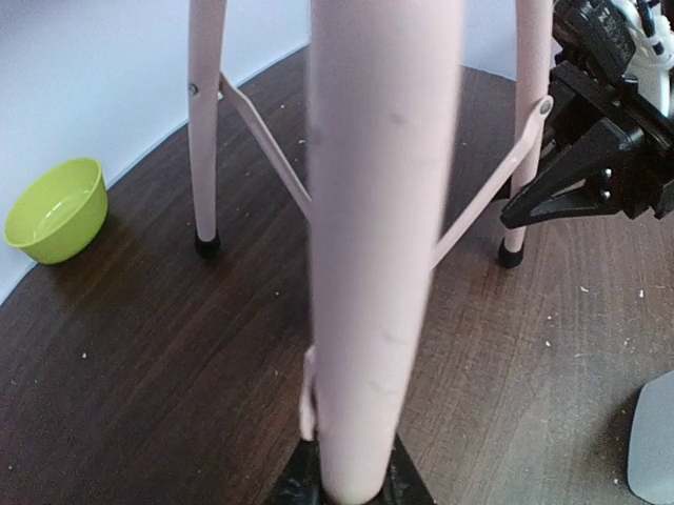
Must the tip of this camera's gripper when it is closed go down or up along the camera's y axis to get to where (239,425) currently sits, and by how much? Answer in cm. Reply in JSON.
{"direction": "down", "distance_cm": 4.1}

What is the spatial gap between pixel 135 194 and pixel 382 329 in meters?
0.346

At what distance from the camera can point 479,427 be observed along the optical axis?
0.184 metres

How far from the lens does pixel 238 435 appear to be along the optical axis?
0.595 ft

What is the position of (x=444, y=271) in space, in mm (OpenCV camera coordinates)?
(72, 6, 252)

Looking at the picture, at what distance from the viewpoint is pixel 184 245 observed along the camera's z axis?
265 millimetres

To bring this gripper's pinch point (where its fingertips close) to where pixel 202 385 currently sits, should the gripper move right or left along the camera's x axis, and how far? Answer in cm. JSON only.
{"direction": "left", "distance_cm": 8.9}

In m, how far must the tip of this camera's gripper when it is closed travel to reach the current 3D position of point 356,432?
0.047

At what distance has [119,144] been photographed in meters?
0.332

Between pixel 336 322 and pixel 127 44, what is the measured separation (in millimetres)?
417

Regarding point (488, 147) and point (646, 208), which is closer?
point (646, 208)

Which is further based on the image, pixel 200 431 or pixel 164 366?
pixel 164 366

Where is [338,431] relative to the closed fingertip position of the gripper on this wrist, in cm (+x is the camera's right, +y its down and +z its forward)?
(-0.2, -2.5, -3.9)

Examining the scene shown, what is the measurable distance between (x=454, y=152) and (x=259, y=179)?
0.645 feet

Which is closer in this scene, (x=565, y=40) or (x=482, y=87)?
(x=565, y=40)

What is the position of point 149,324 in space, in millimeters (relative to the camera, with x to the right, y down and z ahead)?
(-139, 43, 222)

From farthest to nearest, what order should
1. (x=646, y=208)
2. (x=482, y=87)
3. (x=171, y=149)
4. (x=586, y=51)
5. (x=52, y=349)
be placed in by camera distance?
(x=482, y=87)
(x=171, y=149)
(x=52, y=349)
(x=646, y=208)
(x=586, y=51)

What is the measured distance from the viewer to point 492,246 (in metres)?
0.266

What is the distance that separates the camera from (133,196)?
30.4 centimetres

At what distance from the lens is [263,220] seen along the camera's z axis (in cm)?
28.1

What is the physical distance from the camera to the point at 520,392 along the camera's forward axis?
19.5 centimetres

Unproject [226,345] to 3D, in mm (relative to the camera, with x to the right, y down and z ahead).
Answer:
(-76, 53, 216)

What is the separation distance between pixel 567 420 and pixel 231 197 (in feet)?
1.023

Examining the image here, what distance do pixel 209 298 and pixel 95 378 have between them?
10.3cm

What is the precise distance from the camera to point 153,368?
0.203 metres

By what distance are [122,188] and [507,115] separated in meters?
0.462

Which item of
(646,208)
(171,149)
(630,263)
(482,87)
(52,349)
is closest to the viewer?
(646,208)
